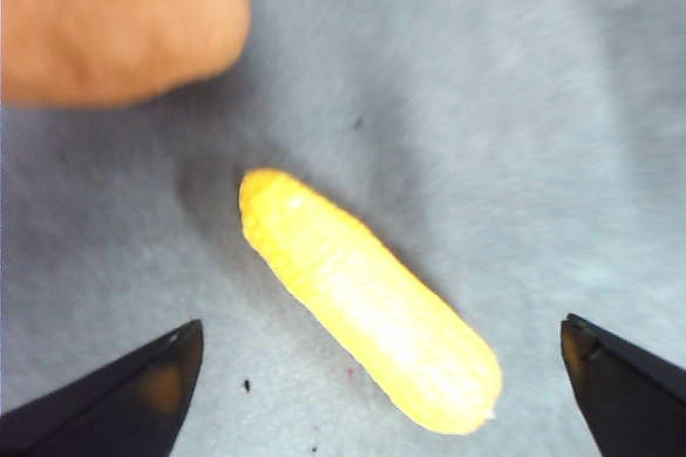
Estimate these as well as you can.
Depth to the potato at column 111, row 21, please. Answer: 16cm
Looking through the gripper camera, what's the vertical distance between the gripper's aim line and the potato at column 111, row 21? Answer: 7cm up
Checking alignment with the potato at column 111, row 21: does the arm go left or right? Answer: left
